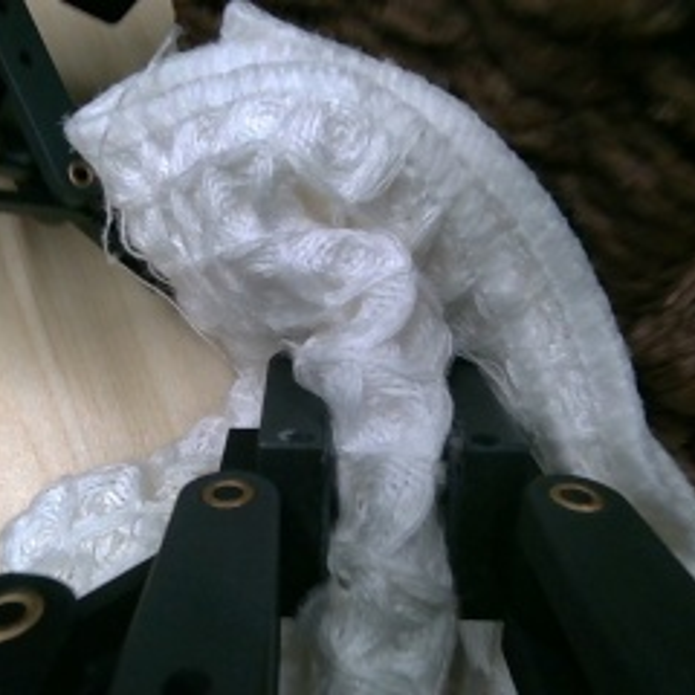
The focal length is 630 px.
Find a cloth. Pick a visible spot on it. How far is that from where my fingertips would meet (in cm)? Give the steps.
Where the fingertips would meet: pixel (352, 384), depth: about 11.2 cm
Cloth: pixel (348, 276), depth: about 8.3 cm
Ahead = object depth - fingertip depth = 8.3 - 11.2 = -2.9 cm
Right of the fingertips: about -0.3 cm
Down from the fingertips: about -1.6 cm
Total distance = sqrt(ahead^2 + right^2 + down^2) = sqrt((-2.9)^2 + (-0.3)^2 + (-1.6)^2) = 3.3 cm
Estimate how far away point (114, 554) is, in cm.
9.1
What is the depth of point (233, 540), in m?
0.062
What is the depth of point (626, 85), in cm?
9.6
